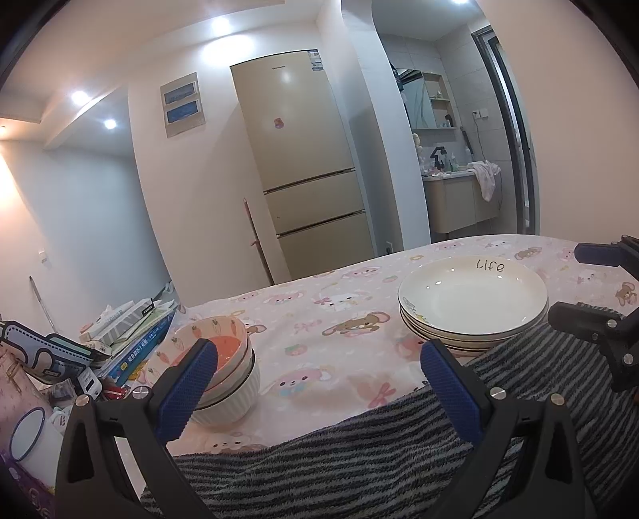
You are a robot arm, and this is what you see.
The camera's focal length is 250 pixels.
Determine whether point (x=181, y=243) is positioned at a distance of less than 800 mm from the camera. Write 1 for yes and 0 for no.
0
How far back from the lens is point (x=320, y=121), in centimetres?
about 113.8 cm
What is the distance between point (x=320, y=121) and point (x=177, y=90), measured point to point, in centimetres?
about 121.8 cm
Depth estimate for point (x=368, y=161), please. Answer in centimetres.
about 159.7 cm
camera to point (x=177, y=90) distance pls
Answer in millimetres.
about 1239 mm
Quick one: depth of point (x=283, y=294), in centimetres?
about 50.4 cm
